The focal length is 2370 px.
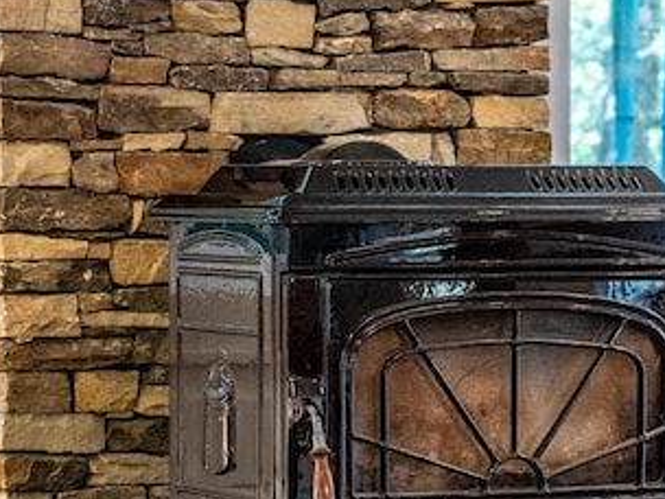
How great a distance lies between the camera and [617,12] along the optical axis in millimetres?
4362

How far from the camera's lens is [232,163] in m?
3.77

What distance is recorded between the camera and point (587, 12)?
14.3 feet

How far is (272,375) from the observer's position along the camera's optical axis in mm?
3279

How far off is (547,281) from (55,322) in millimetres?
830

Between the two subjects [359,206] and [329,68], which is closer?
[359,206]

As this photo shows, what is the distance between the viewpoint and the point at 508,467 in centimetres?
337

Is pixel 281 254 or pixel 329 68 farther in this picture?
pixel 329 68

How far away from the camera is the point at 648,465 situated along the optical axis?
3.49 meters

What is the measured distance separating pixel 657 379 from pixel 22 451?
101 centimetres

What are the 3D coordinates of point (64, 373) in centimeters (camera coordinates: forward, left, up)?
(376, 42, -20)

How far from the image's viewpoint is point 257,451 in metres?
3.32

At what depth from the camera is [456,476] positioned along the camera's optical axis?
333 cm

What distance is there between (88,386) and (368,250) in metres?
0.70

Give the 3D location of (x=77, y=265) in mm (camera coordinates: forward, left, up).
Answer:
(3760, 403, -26)

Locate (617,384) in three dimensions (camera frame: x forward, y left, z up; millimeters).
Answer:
(3469, -420, -198)

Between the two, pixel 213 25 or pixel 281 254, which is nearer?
pixel 281 254

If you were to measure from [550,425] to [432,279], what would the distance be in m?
0.29

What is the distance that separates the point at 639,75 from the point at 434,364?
1254 millimetres

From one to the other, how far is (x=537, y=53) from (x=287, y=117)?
465mm

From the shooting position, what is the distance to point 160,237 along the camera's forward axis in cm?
379
